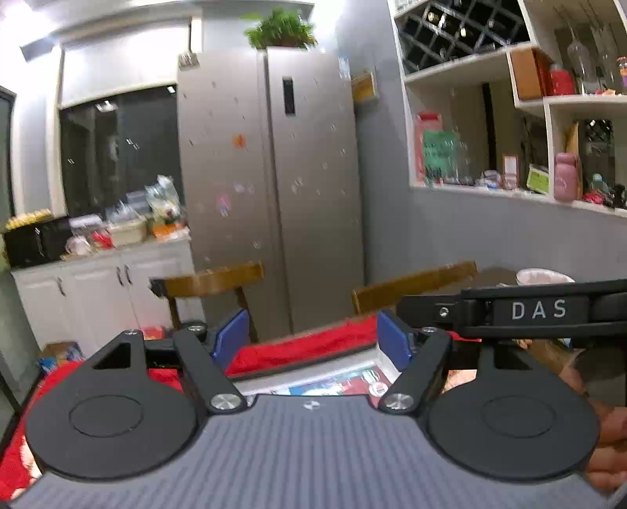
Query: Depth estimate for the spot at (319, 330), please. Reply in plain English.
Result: Along the camera's viewing axis, the spot at (319, 330) is 63.4 centimetres out.
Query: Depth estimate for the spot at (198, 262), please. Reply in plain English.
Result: Along the camera's viewing axis, the spot at (198, 262) is 133.1 centimetres out.
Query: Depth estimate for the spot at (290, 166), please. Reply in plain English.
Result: Along the camera's viewing axis, the spot at (290, 166) is 141.7 centimetres out.
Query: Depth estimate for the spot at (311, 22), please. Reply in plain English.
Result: Along the camera's viewing axis, the spot at (311, 22) is 181.0 centimetres out.
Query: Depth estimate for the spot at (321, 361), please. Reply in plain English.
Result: Along the camera's viewing axis, the spot at (321, 361) is 47.2 centimetres out.
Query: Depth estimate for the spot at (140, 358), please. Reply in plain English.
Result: Along the camera's viewing axis, the spot at (140, 358) is 7.2 centimetres out.
